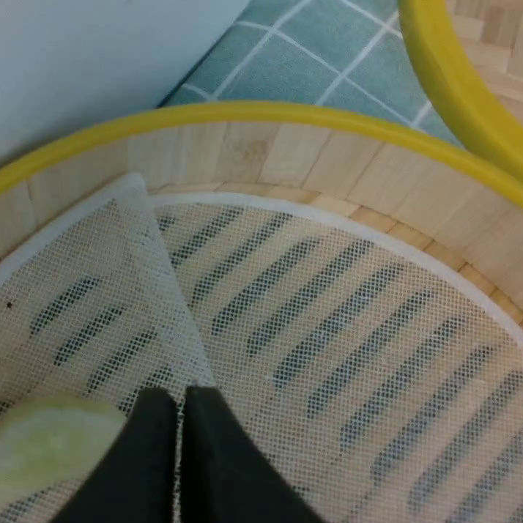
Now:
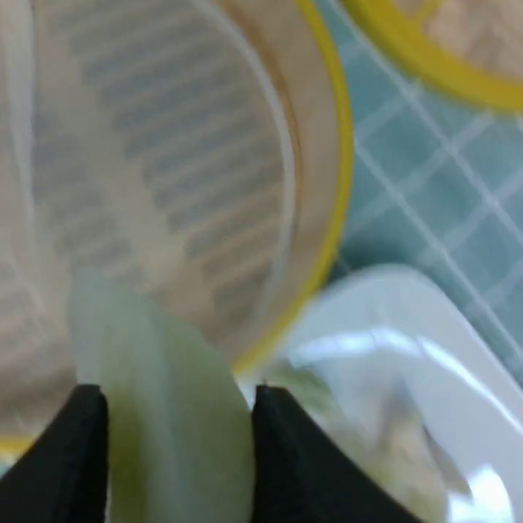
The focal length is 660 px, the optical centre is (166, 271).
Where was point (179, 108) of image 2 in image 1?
[408, 395]
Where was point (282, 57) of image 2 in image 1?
[522, 295]
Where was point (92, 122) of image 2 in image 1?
[308, 450]
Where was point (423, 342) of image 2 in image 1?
out of view
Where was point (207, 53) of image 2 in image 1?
[416, 313]
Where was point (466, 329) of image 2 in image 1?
out of view
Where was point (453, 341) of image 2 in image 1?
out of view
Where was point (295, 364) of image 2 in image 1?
out of view
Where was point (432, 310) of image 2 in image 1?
out of view
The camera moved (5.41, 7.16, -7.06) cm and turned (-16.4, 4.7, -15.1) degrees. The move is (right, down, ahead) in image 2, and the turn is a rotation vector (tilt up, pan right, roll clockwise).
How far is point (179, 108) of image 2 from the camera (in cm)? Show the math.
In image 1: (408, 395)
Lens distortion: small
With the camera's turn undone = (408, 395) rotated by (16.4, -4.7, 15.1) degrees = (329, 255)
Disparity in x = 329 - 179 = 150 px
Pixels from centre = 329 - 166 = 163 px
Depth = (focal length × move right - pixels from centre × move ahead) / disparity = (660 × 5.41 - 163 × (-7.06)) / 150 = (3570.6 - (-1150.78)) / 150 = 4721.38 / 150 = 31.5 cm
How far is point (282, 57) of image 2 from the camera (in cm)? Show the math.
In image 1: (522, 295)
Lens distortion: small
With the camera's turn undone = (522, 295) rotated by (16.4, -4.7, 15.1) degrees = (465, 192)
Disparity in x = 465 - 282 = 183 px
Pixels from centre = 465 - 166 = 299 px
Depth = (focal length × move right - pixels from centre × move ahead) / disparity = (660 × 5.41 - 299 × (-7.06)) / 183 = (3570.6 - (-2110.94)) / 183 = 5681.54 / 183 = 31.0 cm
